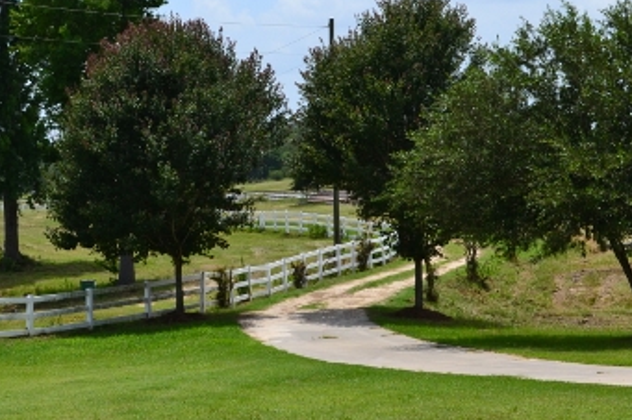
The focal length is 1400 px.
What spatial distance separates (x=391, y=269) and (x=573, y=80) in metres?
21.0

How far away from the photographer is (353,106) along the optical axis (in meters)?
36.7

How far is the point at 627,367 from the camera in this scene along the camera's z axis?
75.9 feet

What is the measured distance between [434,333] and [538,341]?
2.77 metres

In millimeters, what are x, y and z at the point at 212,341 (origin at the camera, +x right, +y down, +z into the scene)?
(-2247, 2843, 30504)

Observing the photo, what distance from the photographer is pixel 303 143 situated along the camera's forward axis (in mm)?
37958

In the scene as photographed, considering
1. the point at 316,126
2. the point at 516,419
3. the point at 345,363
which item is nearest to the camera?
the point at 516,419

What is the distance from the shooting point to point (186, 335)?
32229 mm

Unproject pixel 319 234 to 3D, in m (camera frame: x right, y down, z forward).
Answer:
(0.17, 1.12, 65.27)

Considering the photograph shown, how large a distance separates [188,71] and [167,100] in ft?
3.35

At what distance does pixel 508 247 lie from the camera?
105 feet

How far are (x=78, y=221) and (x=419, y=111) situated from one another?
9.26m

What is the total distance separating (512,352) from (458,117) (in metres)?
6.69

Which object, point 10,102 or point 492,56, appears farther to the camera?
point 10,102

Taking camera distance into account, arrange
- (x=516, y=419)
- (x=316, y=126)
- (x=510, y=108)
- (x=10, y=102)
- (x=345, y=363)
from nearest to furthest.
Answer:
1. (x=516, y=419)
2. (x=345, y=363)
3. (x=510, y=108)
4. (x=316, y=126)
5. (x=10, y=102)

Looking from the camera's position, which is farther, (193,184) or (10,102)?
(10,102)

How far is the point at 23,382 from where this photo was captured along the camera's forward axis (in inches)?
970

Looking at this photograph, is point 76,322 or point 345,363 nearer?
point 345,363

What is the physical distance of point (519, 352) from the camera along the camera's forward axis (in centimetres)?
2675

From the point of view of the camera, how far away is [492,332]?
107ft

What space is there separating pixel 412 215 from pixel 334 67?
501 centimetres

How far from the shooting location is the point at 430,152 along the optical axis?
104ft

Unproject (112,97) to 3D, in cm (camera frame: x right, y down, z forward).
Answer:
(-512, -284, 3510)
